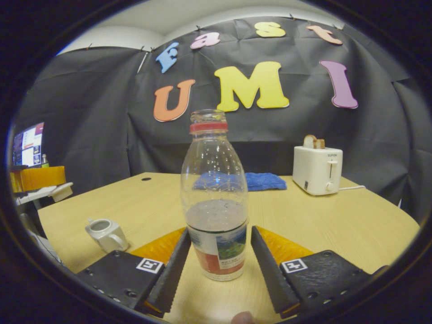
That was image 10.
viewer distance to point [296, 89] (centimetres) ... 51.2
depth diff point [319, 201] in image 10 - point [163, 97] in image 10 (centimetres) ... -52.6
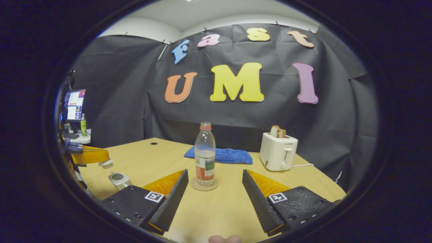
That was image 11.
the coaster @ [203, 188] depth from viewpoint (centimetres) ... 27.6
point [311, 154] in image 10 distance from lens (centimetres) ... 37.3
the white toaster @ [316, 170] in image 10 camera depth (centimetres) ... 35.2
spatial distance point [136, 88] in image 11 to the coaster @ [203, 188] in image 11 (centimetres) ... 125.8
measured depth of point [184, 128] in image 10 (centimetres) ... 78.8
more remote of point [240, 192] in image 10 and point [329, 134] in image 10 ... point [329, 134] in image 10
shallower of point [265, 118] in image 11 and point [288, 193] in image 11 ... point [288, 193] in image 11
